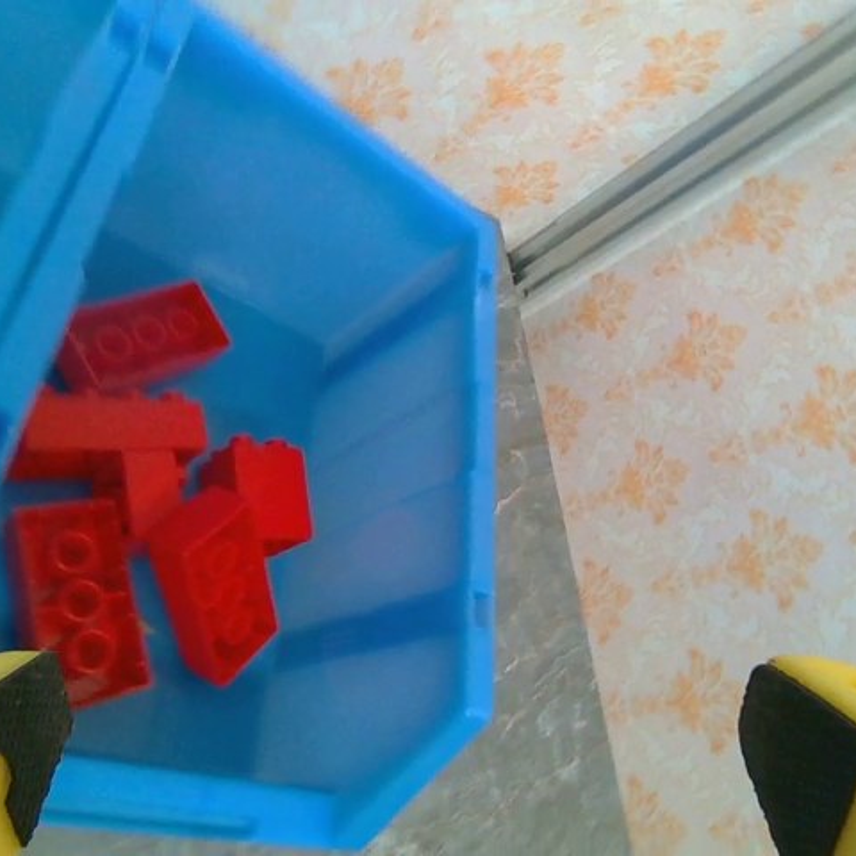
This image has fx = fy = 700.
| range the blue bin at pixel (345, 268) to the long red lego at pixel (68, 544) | 162 millimeters |
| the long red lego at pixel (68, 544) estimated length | 62 millimeters |
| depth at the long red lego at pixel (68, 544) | 225 millimeters |
